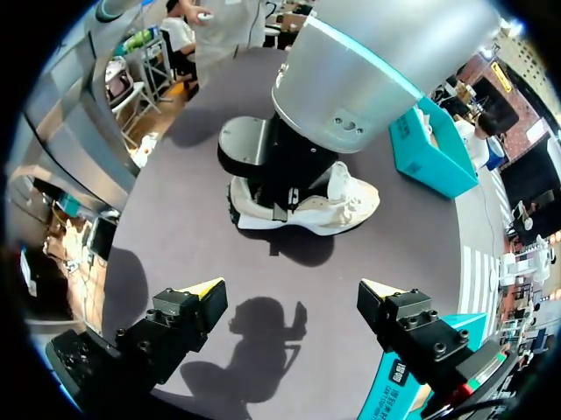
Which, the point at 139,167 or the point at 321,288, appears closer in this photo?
the point at 321,288

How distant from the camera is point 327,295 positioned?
32.0 cm

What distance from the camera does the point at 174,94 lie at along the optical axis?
4.468 ft

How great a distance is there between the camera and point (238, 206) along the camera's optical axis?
0.897 feet

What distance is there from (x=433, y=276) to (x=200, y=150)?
67.8 cm

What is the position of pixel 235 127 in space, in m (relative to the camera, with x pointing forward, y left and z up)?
(0.174, 0.061, 0.094)

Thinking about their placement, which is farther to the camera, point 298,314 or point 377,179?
point 377,179

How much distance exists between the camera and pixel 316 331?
11.55 inches

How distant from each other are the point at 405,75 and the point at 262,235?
316 mm

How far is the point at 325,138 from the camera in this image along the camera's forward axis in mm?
118

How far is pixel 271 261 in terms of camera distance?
32.3 cm

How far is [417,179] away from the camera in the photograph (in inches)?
18.59

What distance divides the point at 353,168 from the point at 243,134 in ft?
1.073

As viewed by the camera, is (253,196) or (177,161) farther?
(177,161)

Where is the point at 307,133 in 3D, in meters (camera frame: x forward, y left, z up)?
(0.118, -0.010, 0.056)

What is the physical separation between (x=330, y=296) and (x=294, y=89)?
330mm

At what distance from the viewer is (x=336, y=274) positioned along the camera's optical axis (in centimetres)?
33.7

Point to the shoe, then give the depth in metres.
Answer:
(326, 207), 0.277 metres
